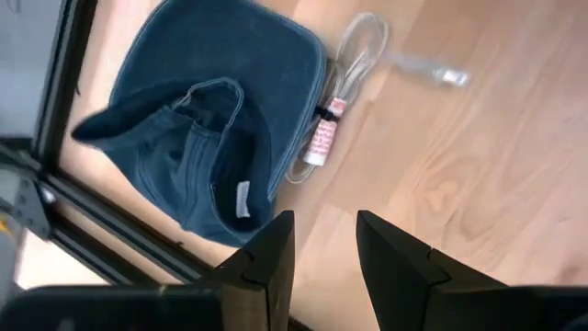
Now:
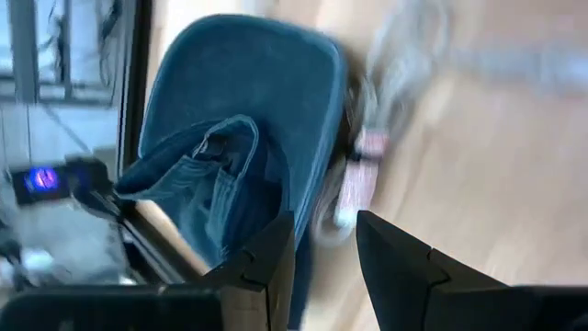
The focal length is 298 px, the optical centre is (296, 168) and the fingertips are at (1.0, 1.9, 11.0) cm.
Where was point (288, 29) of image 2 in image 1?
[270, 13]
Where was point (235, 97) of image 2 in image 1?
[217, 62]
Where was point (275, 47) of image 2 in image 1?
[257, 25]
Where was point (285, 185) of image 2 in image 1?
[262, 139]
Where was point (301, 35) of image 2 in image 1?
[282, 20]
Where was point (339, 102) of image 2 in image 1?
[322, 77]
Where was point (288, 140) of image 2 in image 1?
[266, 103]
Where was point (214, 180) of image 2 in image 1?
[186, 132]
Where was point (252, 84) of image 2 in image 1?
[234, 52]
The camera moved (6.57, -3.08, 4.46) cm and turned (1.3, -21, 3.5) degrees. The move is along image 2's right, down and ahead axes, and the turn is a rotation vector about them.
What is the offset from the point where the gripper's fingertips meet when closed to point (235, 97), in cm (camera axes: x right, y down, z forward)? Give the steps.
Same point in image 1: (217, 62)
Lens distortion: small
Without the rotation = (217, 62) rotated by (-1.3, 21, -3.5) degrees = (322, 74)
Disparity in x = 322 - 235 = 87 px
Pixels from centre = 322 - 296 = 26 px
Depth = (focal length · move right - pixels from centre · move ahead) / disparity = (298 · 6.57 - 26 · 4.46) / 87 = (1957.86 - 115.96) / 87 = 1841.9 / 87 = 21.2 cm
Right of the camera = (x - centre x) · depth / focal length = (235 - 296) · 21.2 / 298 = -4.3 cm
Down from the camera = (y - centre y) · depth / focal length = (97 - 168) · 21.2 / 298 = -5.1 cm
From the fingertips = (right, down, depth) - fingertips = (-4.3, -5.1, 21.2) - (1.0, 1.9, 11.0) = (-5.3, -7.0, 10.2) cm
Would closing now pinch that exact spot? no
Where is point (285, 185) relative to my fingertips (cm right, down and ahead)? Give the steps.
Same point in image 1: (262, 139)
Lens distortion: small
Without the rotation = (262, 139) rotated by (-1.3, 21, -3.5) degrees = (371, 144)
Disparity in x = 371 - 285 = 86 px
Pixels from centre = 371 - 296 = 75 px
Depth = (focal length · move right - pixels from centre · move ahead) / disparity = (298 · 6.57 - 75 · 4.46) / 86 = (1957.86 - 334.5) / 86 = 1623.36 / 86 = 18.9 cm
Right of the camera = (x - centre x) · depth / focal length = (285 - 296) · 18.9 / 298 = -0.7 cm
Down from the camera = (y - centre y) · depth / focal length = (185 - 168) · 18.9 / 298 = 1.1 cm
From the fingertips = (right, down, depth) - fingertips = (-0.7, 1.1, 18.9) - (1.0, 1.9, 11.0) = (-1.7, -0.8, 7.9) cm
Would closing now pinch that exact spot? no
